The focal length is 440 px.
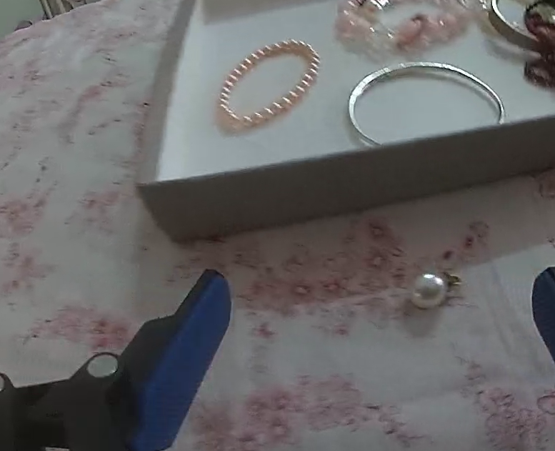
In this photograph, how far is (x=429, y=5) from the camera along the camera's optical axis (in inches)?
9.65

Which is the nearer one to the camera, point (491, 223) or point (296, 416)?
point (296, 416)

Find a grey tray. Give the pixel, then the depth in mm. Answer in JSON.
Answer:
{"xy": [313, 189], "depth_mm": 151}

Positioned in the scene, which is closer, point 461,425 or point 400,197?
point 461,425

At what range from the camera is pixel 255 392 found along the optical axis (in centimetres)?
13.5

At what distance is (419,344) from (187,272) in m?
0.088

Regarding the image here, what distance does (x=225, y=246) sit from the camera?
0.170 meters

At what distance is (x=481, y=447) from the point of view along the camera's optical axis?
0.108 meters

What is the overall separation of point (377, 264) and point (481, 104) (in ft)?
0.324

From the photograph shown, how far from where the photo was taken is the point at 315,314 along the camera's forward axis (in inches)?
5.76

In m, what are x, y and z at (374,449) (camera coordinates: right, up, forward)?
(0.025, -0.067, 0.116)

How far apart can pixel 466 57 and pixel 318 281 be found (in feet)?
0.493

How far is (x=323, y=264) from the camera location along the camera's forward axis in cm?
15.7

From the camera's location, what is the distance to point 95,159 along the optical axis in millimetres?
218

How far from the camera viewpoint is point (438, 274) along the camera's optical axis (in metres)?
0.144

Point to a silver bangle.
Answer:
[426, 105]

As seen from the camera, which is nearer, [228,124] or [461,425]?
[461,425]

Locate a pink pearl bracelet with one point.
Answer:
(268, 86)

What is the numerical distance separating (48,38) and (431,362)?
1.299 ft

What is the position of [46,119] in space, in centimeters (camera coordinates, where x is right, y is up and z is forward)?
(-15.5, 6.1, 25.4)

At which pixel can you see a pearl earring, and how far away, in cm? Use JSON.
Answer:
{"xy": [429, 291], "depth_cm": 13.4}
